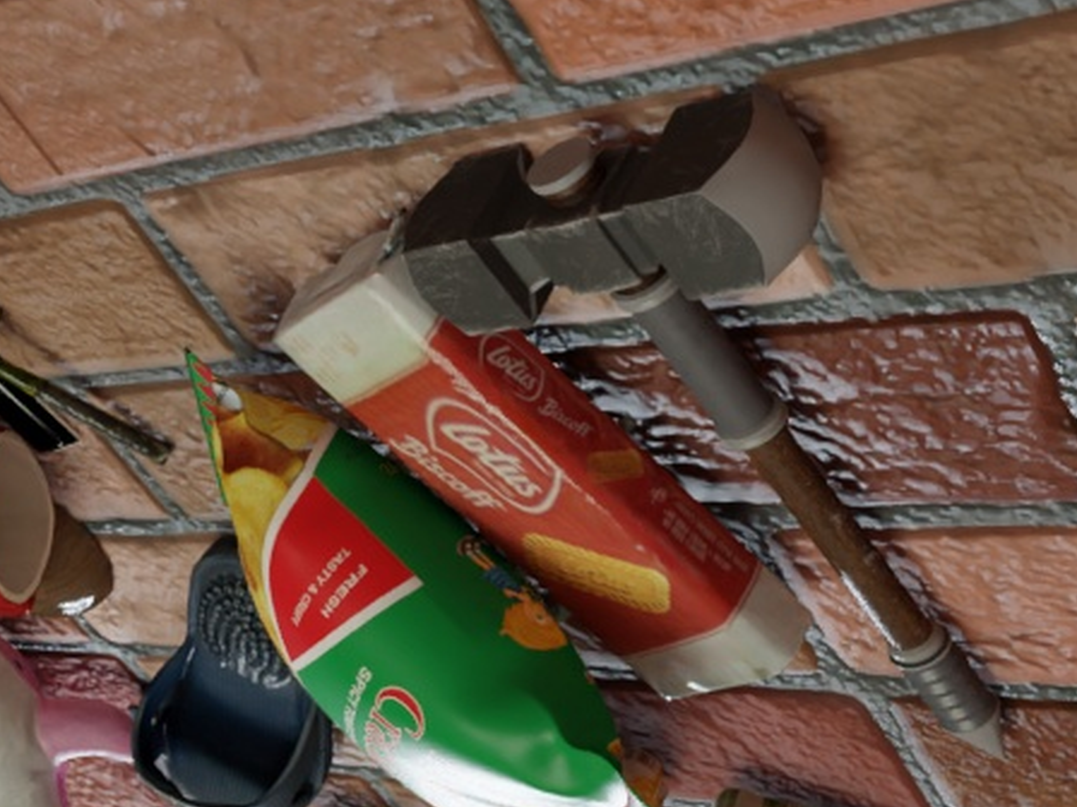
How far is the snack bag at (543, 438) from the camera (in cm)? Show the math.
Edges: (325, 271), (763, 682)
True span ≈ 22.6 cm
Span in pixels = √((763 - 325)² + (682 - 271)²) = 601 px
Focal length ≈ 2210 px
Distance = focal length · true span / span in pixels = 2210 · 22.6 / 601 = 83.1 cm
